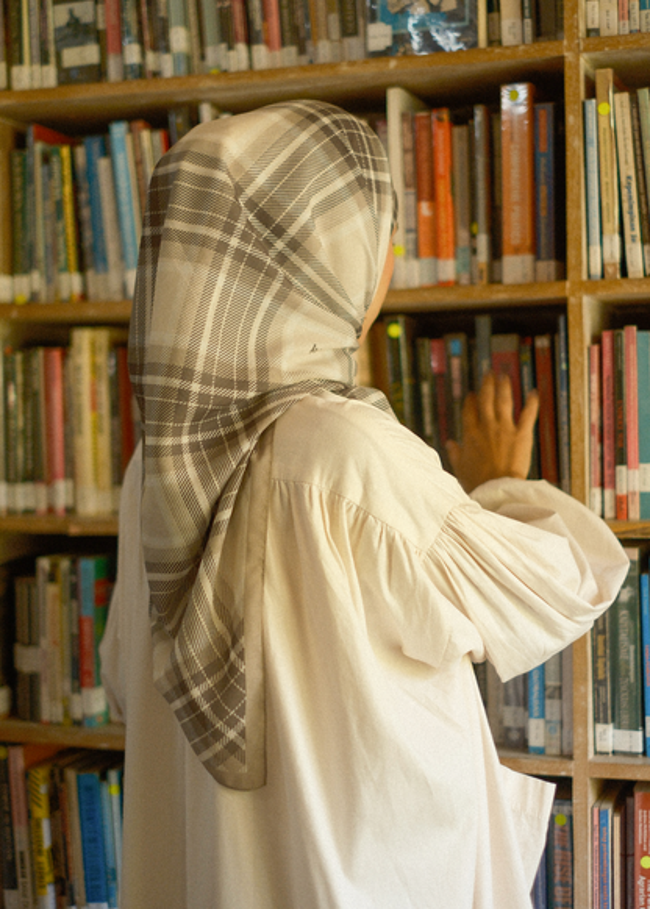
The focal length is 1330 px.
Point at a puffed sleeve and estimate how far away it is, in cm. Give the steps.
Location: (525, 570)
Edge pixels: (457, 505), (588, 630)
Size in the image = sqrt((588 - 457)**2 + (630 - 505)**2) = 181 px
Actual size ~ 17.7 cm
Depth = focal length * actual size / size in the image = 1330 * 17.7 / 181 = 130.1 cm
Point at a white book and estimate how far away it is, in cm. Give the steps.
Location: (628, 186)
Edge pixels: (621, 92), (636, 277)
Size in the image = sqrt((636 - 621)**2 + (277 - 92)**2) = 186 px
Actual size ~ 21.9 cm
Depth = focal length * actual size / size in the image = 1330 * 21.9 / 186 = 156.6 cm
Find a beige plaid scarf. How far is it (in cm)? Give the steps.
Location: (238, 369)
Edge pixels: (210, 772), (285, 106)
Size in the image = sqrt((285 - 210)**2 + (772 - 106)**2) = 670 px
Actual size ~ 63.3 cm
Depth = focal length * actual size / size in the image = 1330 * 63.3 / 670 = 125.7 cm
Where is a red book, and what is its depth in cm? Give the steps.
Location: (632, 422)
Edge pixels: (630, 325), (635, 519)
Size in the image = sqrt((635 - 630)**2 + (519 - 325)**2) = 194 px
Actual size ~ 23.3 cm
Depth = focal length * actual size / size in the image = 1330 * 23.3 / 194 = 159.7 cm
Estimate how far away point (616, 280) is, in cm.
157.3
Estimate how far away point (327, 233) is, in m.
1.29
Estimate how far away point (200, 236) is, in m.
1.22
